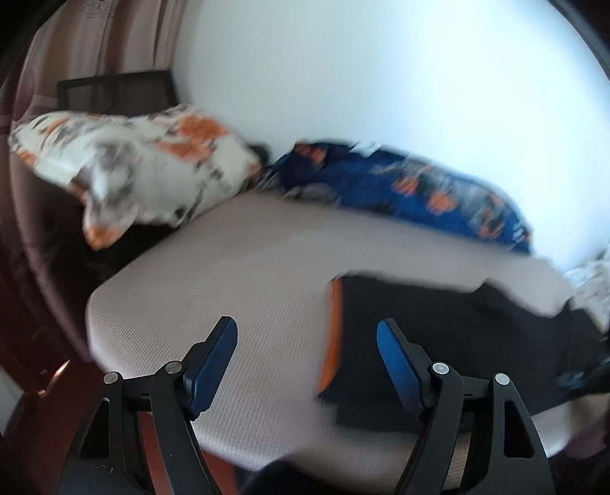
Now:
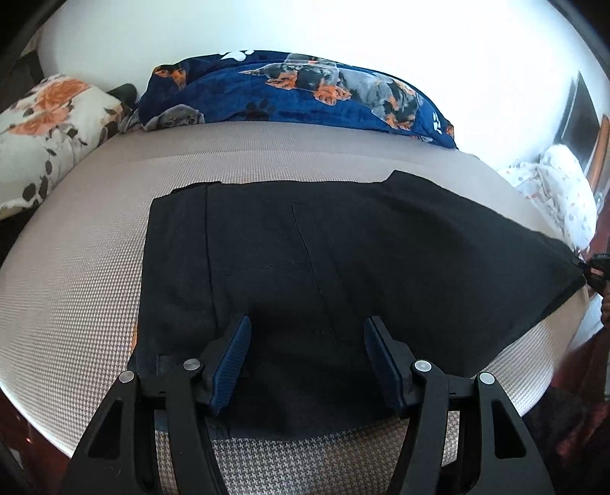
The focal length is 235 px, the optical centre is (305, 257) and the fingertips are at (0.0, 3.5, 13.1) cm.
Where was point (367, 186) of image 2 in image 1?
[465, 294]
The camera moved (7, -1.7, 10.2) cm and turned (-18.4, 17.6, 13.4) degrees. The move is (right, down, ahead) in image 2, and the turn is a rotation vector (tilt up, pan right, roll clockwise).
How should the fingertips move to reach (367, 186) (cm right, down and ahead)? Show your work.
Match in image 1: (465, 294)
Lens distortion: too large to triangulate
Estimated depth ≈ 24.8 cm
Right of the camera ≈ 7.0 cm
Down from the camera ≈ -8.0 cm
Offset = (right, down, depth) - fingertips = (7.0, -8.0, 24.8) - (0.0, 3.5, 13.1) = (7.0, -11.5, 11.7) cm
Would closing now pinch that exact spot? no
